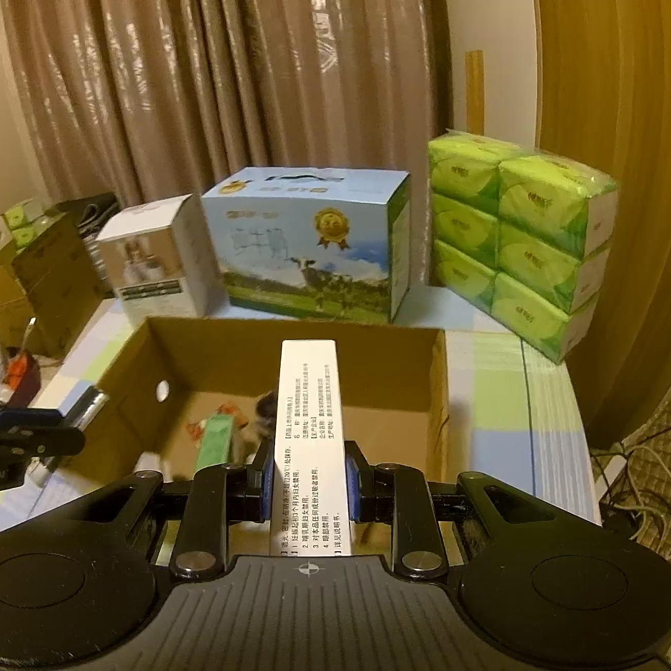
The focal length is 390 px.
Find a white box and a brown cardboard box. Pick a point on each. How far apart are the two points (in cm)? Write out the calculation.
White box: at (310, 506), depth ~ 10.8 cm
Brown cardboard box: at (212, 362), depth ~ 44.8 cm
Offset across the image ~ 11.9 cm
Depth offset = 44.8 - 10.8 = 34.0 cm
Total distance = sqrt(offset across the image**2 + depth offset**2) = sqrt(11.9**2 + 34.0**2) = 36.0 cm
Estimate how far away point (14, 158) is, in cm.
132.8
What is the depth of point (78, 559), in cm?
5.1
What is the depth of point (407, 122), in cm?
110.9
